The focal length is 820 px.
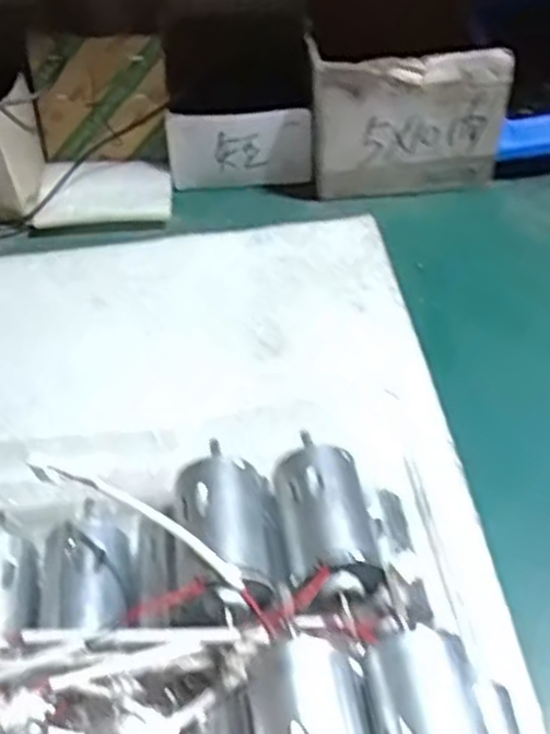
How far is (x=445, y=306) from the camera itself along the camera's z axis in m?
0.56

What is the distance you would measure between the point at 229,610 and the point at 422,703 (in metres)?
0.09

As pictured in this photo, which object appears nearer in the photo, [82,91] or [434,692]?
[434,692]

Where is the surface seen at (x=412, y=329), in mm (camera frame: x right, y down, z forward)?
(91, -24, 551)

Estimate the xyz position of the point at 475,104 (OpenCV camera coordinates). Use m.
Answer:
(0.138, -0.181, 0.590)

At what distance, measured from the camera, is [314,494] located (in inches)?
14.62

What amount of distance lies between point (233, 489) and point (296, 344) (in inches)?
7.33

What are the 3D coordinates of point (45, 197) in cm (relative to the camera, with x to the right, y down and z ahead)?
(-18.0, -13.2, 65.2)

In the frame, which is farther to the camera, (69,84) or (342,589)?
(69,84)

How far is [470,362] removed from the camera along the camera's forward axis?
1.777ft

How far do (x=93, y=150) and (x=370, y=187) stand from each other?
22.0cm

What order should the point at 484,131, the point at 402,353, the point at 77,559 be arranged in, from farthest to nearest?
the point at 484,131
the point at 402,353
the point at 77,559

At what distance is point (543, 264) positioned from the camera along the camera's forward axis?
0.60 metres

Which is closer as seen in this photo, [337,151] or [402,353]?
[402,353]

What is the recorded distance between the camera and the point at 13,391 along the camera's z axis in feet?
1.71

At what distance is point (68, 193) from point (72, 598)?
37.0 centimetres

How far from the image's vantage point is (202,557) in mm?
347

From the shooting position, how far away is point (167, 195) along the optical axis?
64.7 centimetres

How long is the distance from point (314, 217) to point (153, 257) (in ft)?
0.42

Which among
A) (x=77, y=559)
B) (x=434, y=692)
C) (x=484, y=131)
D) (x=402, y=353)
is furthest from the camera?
(x=484, y=131)

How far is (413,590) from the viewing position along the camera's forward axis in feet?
1.25

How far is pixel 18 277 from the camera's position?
23.57 inches

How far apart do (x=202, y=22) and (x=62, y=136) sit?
179mm
